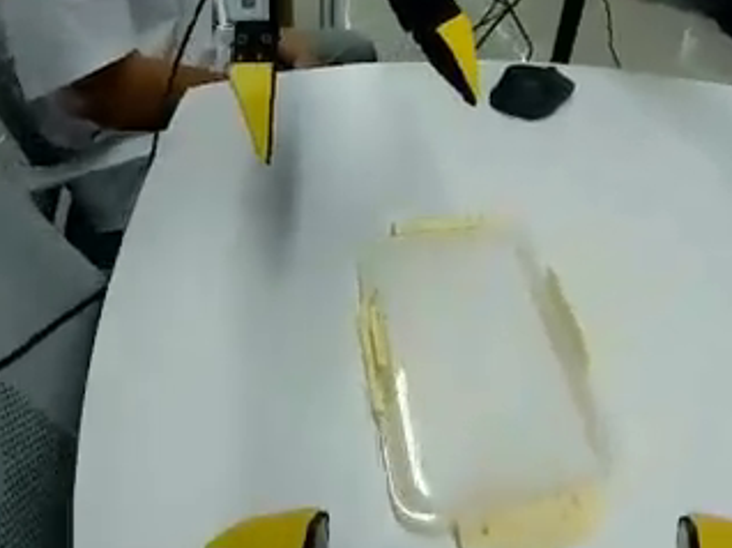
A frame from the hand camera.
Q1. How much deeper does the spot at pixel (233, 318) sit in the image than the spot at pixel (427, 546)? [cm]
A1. 8.7

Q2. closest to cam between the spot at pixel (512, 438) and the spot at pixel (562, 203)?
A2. spot at pixel (512, 438)

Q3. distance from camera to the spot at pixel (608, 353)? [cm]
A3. 24.3

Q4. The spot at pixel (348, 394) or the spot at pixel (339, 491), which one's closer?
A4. spot at pixel (339, 491)

